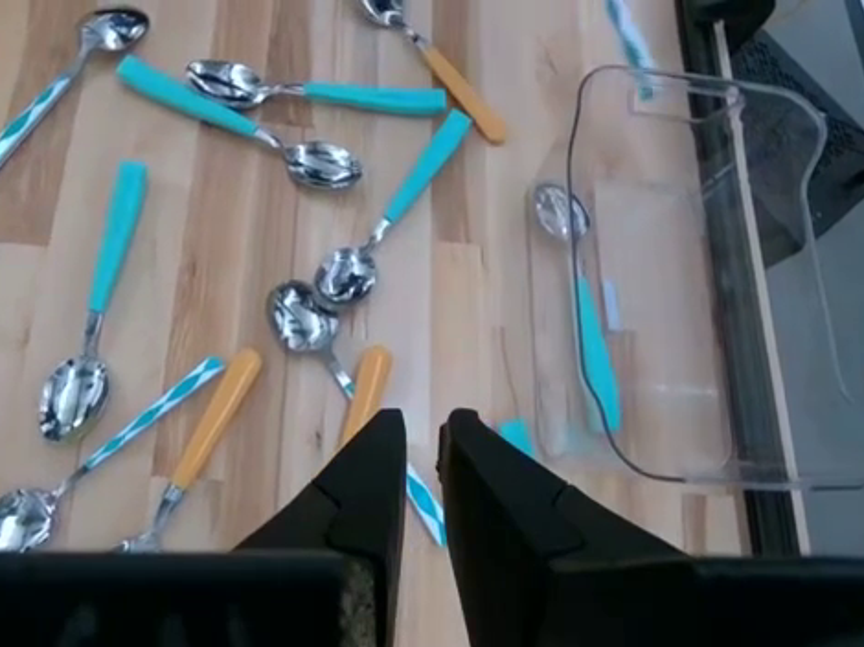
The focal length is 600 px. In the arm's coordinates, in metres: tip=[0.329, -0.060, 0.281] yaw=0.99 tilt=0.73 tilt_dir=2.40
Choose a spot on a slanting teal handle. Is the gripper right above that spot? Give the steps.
Slanting teal handle: pixel (147, 81)
Going straight down, the gripper lands at: (317, 522)
Gap right in the image: about -0.135 m
Gap up in the image: about 0.304 m
Image right, in the arm's axes = (cos(yaw), sin(yaw)) = (cos(0.99), sin(0.99)) = (0.549, 0.836)
Image up, in the arm's axes = (-sin(yaw), cos(yaw)) = (-0.836, 0.549)
Move = gap right * image right + gap up * image up = -0.135 * (0.549, 0.836) + 0.304 * (-0.836, 0.549) = (-0.328, 0.054) m
New position = tip + move = (0.329, -0.060) + (-0.328, 0.054) = (0.001, -0.006) m
Length of the move = sqrt((-0.328)^2 + 0.054^2) = 0.332 m
Lined up (within 0.02 m)? 0.332 >= 0.02, so no
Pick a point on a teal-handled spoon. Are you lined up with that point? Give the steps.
Teal-handled spoon: pixel (348, 274)
Going straight down, the gripper lands at: (317, 522)
Gap right in the image: about 0.014 m
Gap up in the image: about 0.160 m
Image right, in the arm's axes = (cos(yaw), sin(yaw)) = (cos(0.99), sin(0.99)) = (0.549, 0.836)
Image up, in the arm's axes = (-sin(yaw), cos(yaw)) = (-0.836, 0.549)
Move = gap right * image right + gap up * image up = 0.014 * (0.549, 0.836) + 0.160 * (-0.836, 0.549) = (-0.126, 0.100) m
New position = tip + move = (0.329, -0.060) + (-0.126, 0.100) = (0.203, 0.040) m
Length of the move = sqrt((-0.126)^2 + 0.100^2) = 0.161 m
Lined up (within 0.02 m)? 0.161 >= 0.02, so no
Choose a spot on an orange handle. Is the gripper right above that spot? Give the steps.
Orange handle: pixel (241, 370)
Going straight down, the gripper lands at: (317, 522)
Gap right in the image: about -0.052 m
Gap up in the image: about 0.092 m
Image right, in the arm's axes = (cos(yaw), sin(yaw)) = (cos(0.99), sin(0.99)) = (0.549, 0.836)
Image up, in the arm's axes = (-sin(yaw), cos(yaw)) = (-0.836, 0.549)
Move = gap right * image right + gap up * image up = -0.052 * (0.549, 0.836) + 0.092 * (-0.836, 0.549) = (-0.105, 0.007) m
New position = tip + move = (0.329, -0.060) + (-0.105, 0.007) = (0.224, -0.053) m
Length of the move = sqrt((-0.105)^2 + 0.007^2) = 0.105 m
Lined up (within 0.02 m)? 0.105 >= 0.02, so no
